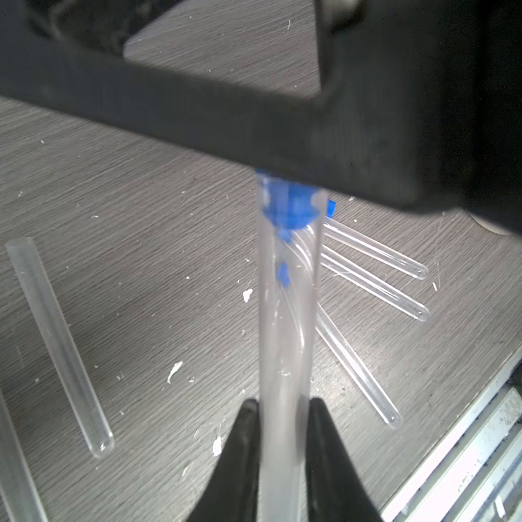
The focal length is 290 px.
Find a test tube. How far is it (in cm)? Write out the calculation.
Location: (22, 249)
Edge pixels: (17, 239), (106, 455)
Size in pixels = sqrt((106 - 17)**2 + (455 - 239)**2) = 234 px
Real size ~ 15.5 cm
Distance from the camera = focal length * real size / size in pixels = 290 * 15.5 / 234 = 19.2 cm
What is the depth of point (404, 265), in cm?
28.1
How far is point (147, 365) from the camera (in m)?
0.212
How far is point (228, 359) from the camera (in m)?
0.226
